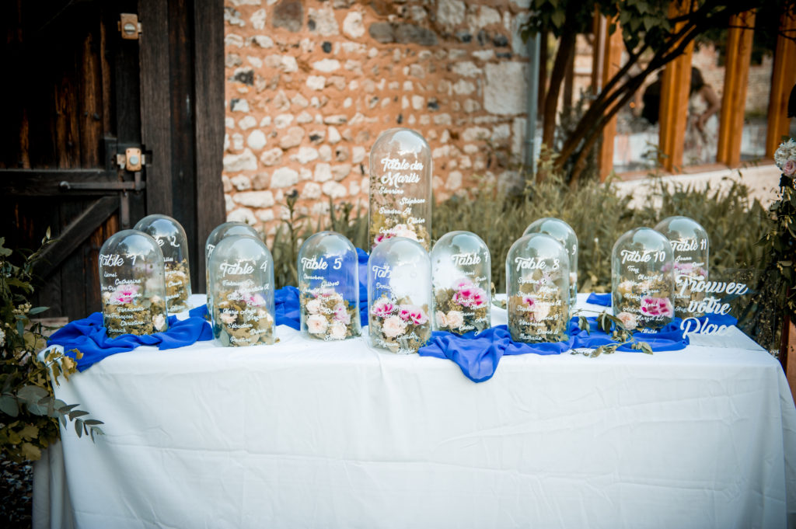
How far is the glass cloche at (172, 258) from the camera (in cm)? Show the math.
Endpoints: (149, 214), (187, 310)
Physical size: about 39.7 cm
Size in pixels = sqrt((187 - 149)^2 + (310 - 214)^2) = 103 px
Focal length: about 670 px
Depth = focal length * physical size / size in pixels = 670 * 39.7 / 103 = 258.2 cm
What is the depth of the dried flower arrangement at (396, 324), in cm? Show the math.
Endpoints: (369, 324), (430, 324)
Physical size: about 18.6 cm
Size in pixels = 430 - 369 = 61 px
Depth = focal length * physical size / size in pixels = 670 * 18.6 / 61 = 204.3 cm
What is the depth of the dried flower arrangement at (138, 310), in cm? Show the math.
Endpoints: (102, 310), (166, 310)
Physical size: about 20.5 cm
Size in pixels = 166 - 102 = 64 px
Depth = focal length * physical size / size in pixels = 670 * 20.5 / 64 = 214.6 cm
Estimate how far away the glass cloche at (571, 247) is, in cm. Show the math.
Endpoints: (528, 225), (576, 302)
Physical size: about 33.7 cm
Size in pixels = sqrt((576 - 528)^2 + (302 - 225)^2) = 91 px
Depth = focal length * physical size / size in pixels = 670 * 33.7 / 91 = 248.1 cm
